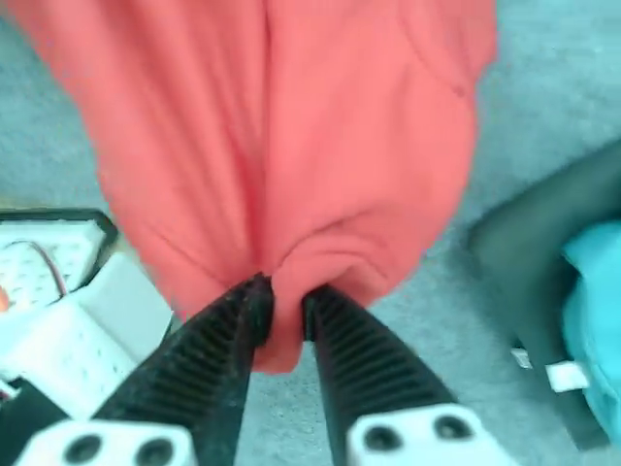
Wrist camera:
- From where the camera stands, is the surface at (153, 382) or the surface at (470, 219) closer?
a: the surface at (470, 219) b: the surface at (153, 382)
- b: the surface at (153, 382)
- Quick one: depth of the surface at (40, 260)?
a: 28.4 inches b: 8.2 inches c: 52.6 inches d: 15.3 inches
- b: 8.2 inches
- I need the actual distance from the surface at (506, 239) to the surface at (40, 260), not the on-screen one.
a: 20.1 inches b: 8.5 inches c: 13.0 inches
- b: 8.5 inches
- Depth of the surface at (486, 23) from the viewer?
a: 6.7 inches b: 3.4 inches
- a: 6.7 inches
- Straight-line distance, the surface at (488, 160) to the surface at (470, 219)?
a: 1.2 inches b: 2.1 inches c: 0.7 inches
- a: 1.2 inches
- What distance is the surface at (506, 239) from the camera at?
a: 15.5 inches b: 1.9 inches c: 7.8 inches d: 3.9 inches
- c: 7.8 inches
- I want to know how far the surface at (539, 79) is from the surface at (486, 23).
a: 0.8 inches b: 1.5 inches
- b: 1.5 inches
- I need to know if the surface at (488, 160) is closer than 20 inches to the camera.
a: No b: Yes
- b: Yes
